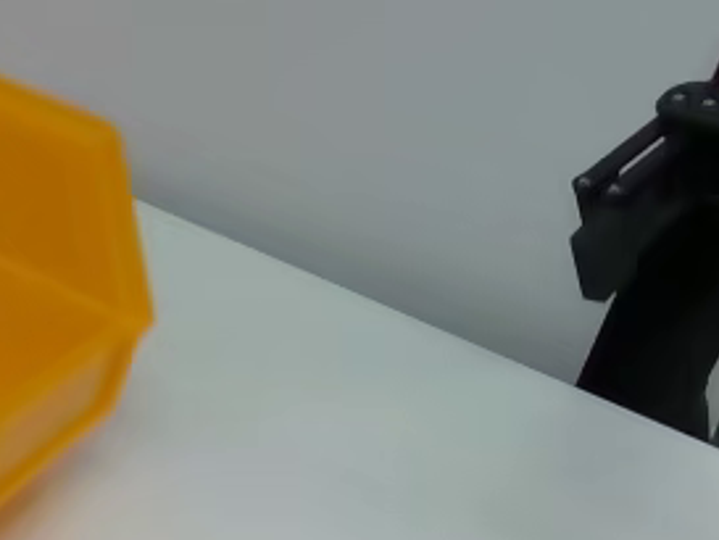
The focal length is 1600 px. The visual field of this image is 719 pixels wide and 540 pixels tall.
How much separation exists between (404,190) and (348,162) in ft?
0.109

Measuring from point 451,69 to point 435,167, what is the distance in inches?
2.07

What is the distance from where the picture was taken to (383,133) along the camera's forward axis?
85.7 cm

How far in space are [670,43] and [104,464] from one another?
0.395m

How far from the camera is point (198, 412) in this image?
642 millimetres

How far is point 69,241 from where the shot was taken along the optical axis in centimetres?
54.4

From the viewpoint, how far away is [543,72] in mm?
835

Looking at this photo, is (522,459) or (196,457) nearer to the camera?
(196,457)

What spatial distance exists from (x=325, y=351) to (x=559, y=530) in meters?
0.147

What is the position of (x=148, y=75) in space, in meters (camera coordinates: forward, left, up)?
(0.863, 0.114, 0.106)

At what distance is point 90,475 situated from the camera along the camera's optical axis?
56.2 centimetres

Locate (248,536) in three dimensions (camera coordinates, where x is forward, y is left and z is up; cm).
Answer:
(56.3, 3.9, -9.3)

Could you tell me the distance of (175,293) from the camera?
0.752 m

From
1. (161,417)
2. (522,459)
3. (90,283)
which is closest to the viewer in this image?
(90,283)

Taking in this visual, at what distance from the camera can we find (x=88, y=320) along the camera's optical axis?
0.544 meters

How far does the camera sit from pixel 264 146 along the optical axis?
2.844 feet

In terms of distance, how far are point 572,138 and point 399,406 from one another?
0.650 feet

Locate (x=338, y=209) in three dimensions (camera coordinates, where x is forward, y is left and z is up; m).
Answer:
(0.872, 0.011, 0.033)

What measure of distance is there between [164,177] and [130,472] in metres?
0.330

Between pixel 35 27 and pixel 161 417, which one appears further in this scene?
pixel 35 27

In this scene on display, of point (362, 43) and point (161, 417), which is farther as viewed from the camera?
point (362, 43)

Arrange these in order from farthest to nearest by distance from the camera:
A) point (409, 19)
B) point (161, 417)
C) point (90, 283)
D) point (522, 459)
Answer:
point (409, 19)
point (522, 459)
point (161, 417)
point (90, 283)

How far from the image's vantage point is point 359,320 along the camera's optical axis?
2.645ft
